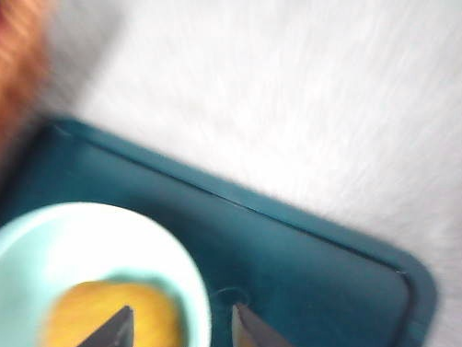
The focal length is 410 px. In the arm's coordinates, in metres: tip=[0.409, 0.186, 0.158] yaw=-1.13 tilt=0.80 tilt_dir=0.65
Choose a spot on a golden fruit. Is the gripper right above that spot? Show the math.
Golden fruit: at (146, 322)
Where the gripper would land: (211, 343)
Error right in the picture ≈ -0.032 m
Error up in the picture ≈ 0.012 m
Picture right, in the arm's axes = (cos(yaw), sin(yaw)) = (cos(-1.13), sin(-1.13)) = (0.427, -0.904)
Picture up, in the arm's axes = (-sin(yaw), cos(yaw)) = (0.904, 0.427)
Move = error right × picture right + error up × picture up = -0.032 × (0.427, -0.904) + 0.012 × (0.904, 0.427) = (-0.003, 0.034) m
New position = tip + move = (0.409, 0.186) + (-0.003, 0.034) = (0.406, 0.220) m
Distance to move = √((-0.003)² + 0.034²) = 0.034 m
Lined up (within 0.02 m)? 0.034 ≥ 0.02, so no
